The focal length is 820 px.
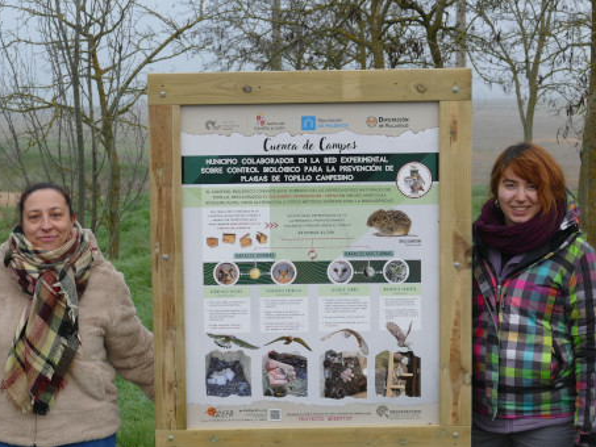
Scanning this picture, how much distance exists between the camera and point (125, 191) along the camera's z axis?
6.53 m

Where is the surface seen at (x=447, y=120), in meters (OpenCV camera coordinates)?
(0.56, -0.38, 3.10)

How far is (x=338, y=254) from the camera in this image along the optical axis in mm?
3101

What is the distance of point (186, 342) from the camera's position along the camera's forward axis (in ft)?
10.1

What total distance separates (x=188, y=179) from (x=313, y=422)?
3.44ft

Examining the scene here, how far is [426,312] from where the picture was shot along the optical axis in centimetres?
315

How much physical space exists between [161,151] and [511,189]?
1.37 m

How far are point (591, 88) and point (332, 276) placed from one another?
3.65 meters

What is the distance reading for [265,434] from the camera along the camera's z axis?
10.1 ft

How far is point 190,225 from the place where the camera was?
3066 millimetres

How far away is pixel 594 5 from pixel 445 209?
3698 millimetres

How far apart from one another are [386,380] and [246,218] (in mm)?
824

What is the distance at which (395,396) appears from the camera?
317 centimetres

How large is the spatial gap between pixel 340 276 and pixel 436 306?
1.28 ft

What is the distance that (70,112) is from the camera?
5600 mm

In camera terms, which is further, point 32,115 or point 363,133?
point 32,115

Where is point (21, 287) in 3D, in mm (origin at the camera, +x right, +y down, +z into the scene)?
(-1087, 251, 3170)

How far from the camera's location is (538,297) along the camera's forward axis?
3.16 m

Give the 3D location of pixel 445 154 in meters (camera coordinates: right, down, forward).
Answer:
(0.55, -0.26, 3.11)

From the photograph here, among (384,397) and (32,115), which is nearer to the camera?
(384,397)

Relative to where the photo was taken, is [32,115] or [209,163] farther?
[32,115]
